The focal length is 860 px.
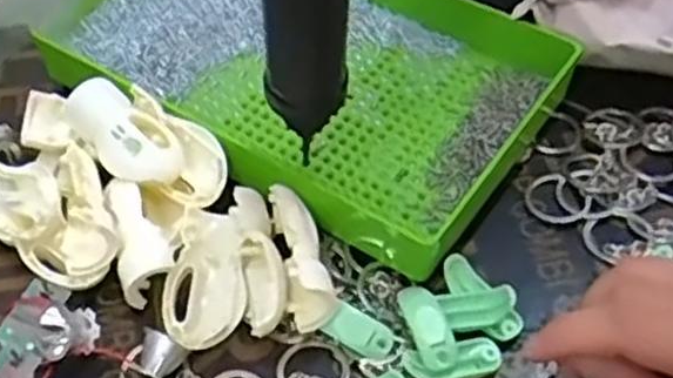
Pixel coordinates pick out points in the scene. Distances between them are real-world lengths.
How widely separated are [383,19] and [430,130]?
81 millimetres

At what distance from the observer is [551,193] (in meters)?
0.419

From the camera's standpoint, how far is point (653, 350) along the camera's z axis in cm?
31.2

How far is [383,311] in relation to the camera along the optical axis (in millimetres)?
376

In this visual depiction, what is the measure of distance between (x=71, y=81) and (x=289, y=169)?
5.98 inches

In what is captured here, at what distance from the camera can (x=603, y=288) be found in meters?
0.337

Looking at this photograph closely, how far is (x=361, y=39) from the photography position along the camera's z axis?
1.546 feet

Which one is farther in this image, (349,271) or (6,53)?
(6,53)

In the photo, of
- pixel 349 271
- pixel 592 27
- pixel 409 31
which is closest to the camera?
pixel 349 271

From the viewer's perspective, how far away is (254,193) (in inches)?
15.25

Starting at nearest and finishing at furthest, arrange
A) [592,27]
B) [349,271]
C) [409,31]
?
[349,271]
[592,27]
[409,31]

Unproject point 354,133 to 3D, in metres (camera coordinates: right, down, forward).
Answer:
(0.008, -0.028, 0.431)

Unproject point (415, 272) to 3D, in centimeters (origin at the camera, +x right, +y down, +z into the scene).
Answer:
(3.4, 3.6, 38.0)

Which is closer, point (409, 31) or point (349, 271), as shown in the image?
point (349, 271)

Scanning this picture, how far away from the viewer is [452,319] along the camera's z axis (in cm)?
36.5

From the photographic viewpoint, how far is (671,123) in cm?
44.6

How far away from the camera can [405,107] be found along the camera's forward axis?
443 mm

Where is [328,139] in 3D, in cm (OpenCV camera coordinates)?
(-0.4, -2.5, 42.8)

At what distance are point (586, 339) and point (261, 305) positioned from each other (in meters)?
0.126

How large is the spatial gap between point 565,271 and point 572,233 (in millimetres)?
23

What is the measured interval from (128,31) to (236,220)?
14.1cm

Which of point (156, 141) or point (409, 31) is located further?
point (409, 31)

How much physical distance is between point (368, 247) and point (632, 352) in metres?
0.123
